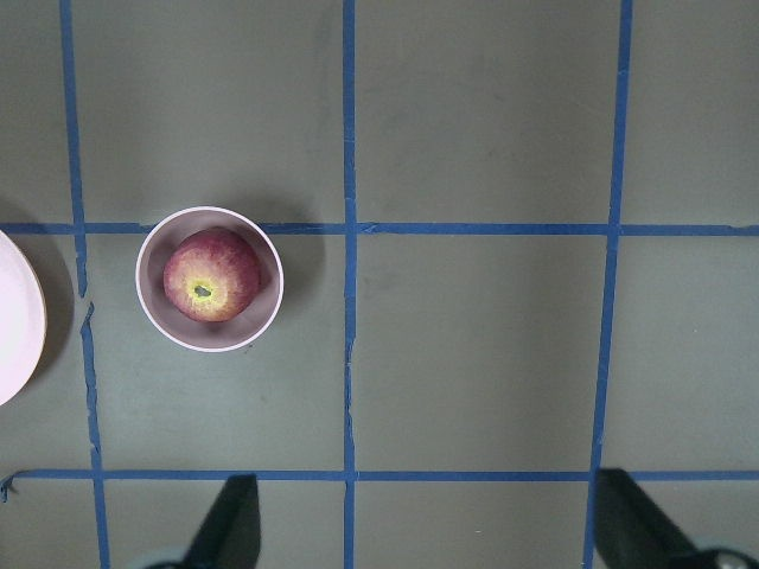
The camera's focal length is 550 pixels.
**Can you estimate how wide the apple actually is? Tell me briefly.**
Probably around 3.0 inches.

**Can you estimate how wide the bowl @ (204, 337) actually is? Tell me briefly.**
Probably around 4.7 inches.

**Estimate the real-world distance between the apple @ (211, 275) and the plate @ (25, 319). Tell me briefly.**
Estimated: 8.0 inches.

